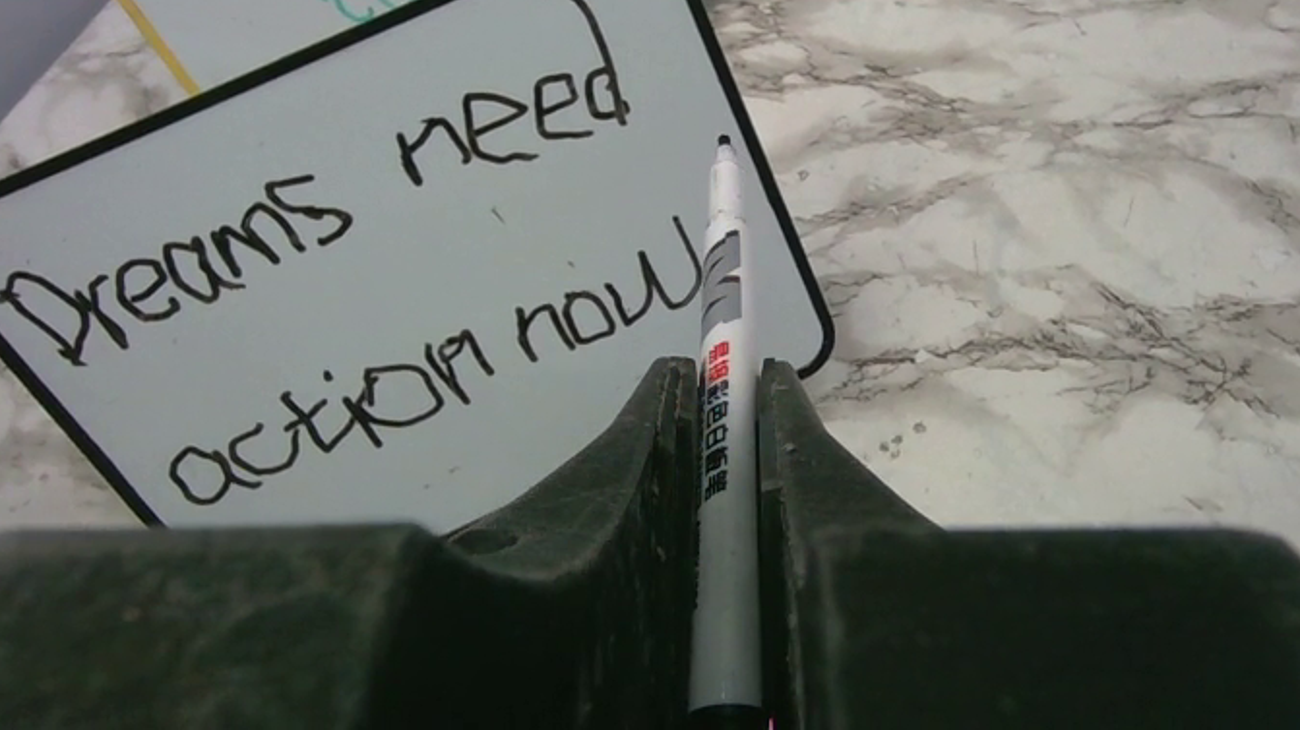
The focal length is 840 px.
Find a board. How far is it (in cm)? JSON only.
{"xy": [332, 295], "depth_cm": 33.2}
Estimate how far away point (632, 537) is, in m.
0.074
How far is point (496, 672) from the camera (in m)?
0.033
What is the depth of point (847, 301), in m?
0.435
